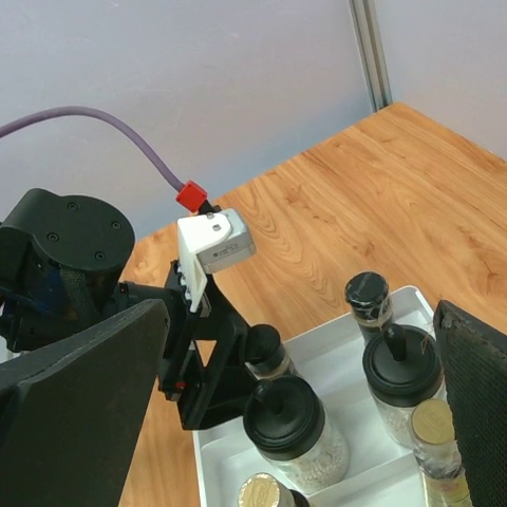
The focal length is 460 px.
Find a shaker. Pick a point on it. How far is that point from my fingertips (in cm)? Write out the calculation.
Where the fingertips would meet: at (295, 310), depth: about 14.9 cm
Shaker: at (290, 430), depth: about 34.3 cm
Forward = object depth - fingertip depth = 34.3 - 14.9 = 19.4 cm
Right of the fingertips: about -1.1 cm
Down from the fingertips: about 11.7 cm
Distance = sqrt(forward^2 + right^2 + down^2) = sqrt(19.4^2 + (-1.1)^2 + 11.7^2) = 22.7 cm
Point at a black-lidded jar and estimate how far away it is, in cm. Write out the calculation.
Location: (369, 301)
Edge pixels: (352, 313), (389, 296)
Size in the image = sqrt((389 - 352)^2 + (313 - 296)^2) = 41 px
Actual size: about 3.9 cm
Depth = focal length * actual size / size in the image = 460 * 3.9 / 41 = 43.8 cm
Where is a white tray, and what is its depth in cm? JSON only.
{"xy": [381, 481], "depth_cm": 39.8}
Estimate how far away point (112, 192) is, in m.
0.759
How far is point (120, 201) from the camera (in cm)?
77.4
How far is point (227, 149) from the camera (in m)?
0.803
